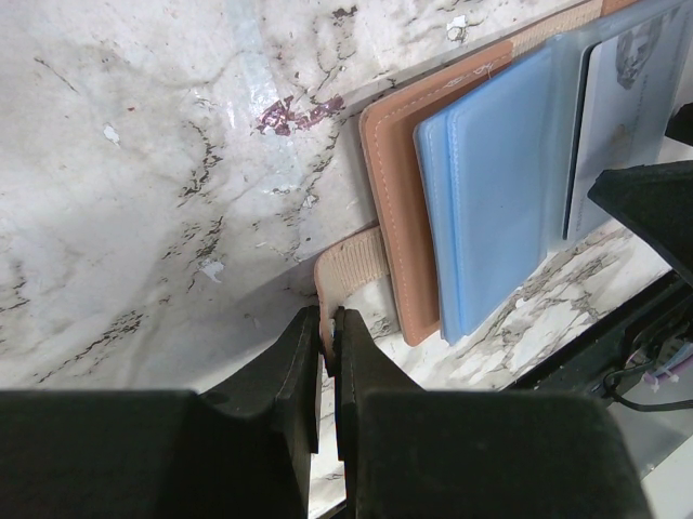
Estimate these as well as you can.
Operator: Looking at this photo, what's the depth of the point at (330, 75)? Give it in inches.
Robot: 4.5 in
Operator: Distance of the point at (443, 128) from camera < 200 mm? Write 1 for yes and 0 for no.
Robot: 1
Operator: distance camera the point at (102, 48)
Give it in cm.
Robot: 8.6 cm
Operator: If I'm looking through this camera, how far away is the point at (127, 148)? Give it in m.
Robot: 0.097 m
